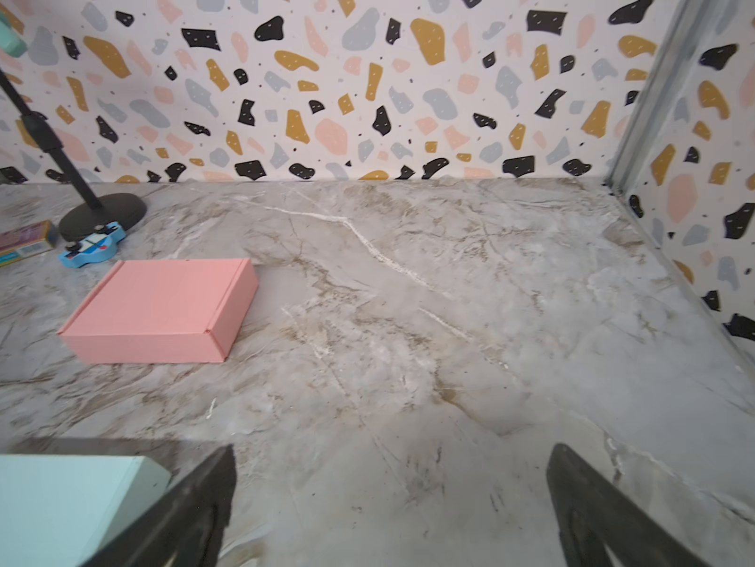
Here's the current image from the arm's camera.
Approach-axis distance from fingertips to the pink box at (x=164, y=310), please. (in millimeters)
211mm
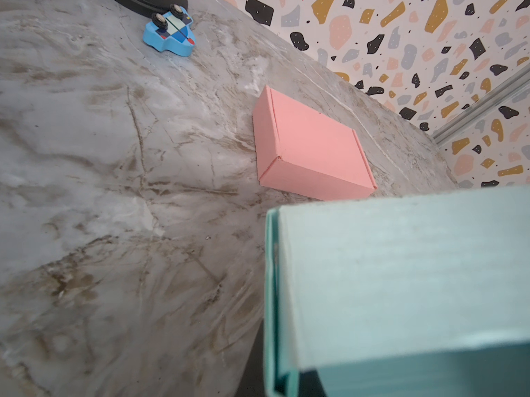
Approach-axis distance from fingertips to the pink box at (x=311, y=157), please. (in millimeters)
185mm
